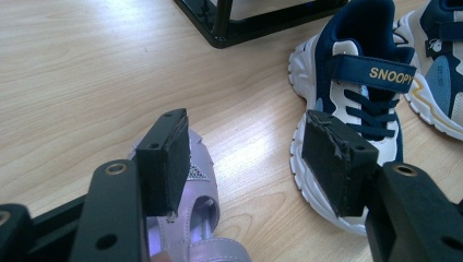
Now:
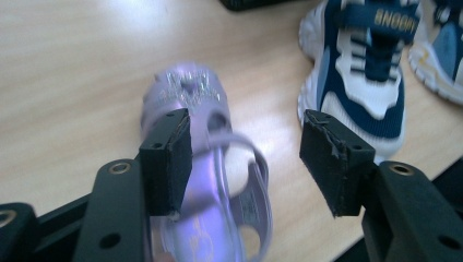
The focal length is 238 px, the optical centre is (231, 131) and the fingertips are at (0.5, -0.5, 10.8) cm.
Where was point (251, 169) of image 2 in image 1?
out of view
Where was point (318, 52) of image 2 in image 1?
[310, 94]
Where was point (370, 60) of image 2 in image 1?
[366, 117]
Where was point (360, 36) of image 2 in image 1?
[355, 91]
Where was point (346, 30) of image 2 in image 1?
[339, 84]
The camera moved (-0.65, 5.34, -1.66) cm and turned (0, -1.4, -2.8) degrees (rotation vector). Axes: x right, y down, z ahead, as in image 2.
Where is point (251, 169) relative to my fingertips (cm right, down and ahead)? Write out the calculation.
Same point in image 1: out of view, so can't triangulate
Depth ≈ 14.2 cm
Right of the camera = (x - centre x) × depth / focal length = (251 - 231) × 14.2 / 238 = 1.2 cm
Down from the camera = (y - centre y) × depth / focal length = (169 - 131) × 14.2 / 238 = 2.3 cm
Offset = (right, down, depth) - fingertips = (1.2, 2.3, 14.2) - (0.5, -0.5, 10.8) = (0.7, 2.8, 3.4) cm
Between the fingers? no
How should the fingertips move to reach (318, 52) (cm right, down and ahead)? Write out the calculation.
Same point in image 1: (310, 94)
Lens distortion: small
Without the rotation = (310, 94) rotated by (0, 1.4, 2.8) degrees = (318, 98)
Disparity in y = 98 - 52 = 46 px
Pixels from centre = 98 - 131 = -33 px
Depth = (focal length × move down - pixels from centre × move ahead) / disparity = (238 × 5.34 - (-33) × (-1.66)) / 46 = (1270.92 - 54.78) / 46 = 1216.14 / 46 = 26.4 cm
Right of the camera = (x - centre x) × depth / focal length = (318 - 231) × 26.4 / 238 = 9.7 cm
Down from the camera = (y - centre y) × depth / focal length = (52 - 131) × 26.4 / 238 = -8.8 cm
Offset = (right, down, depth) - fingertips = (9.7, -8.8, 26.4) - (0.5, -0.5, 10.8) = (9.2, -8.3, 15.6) cm
Between the fingers? no
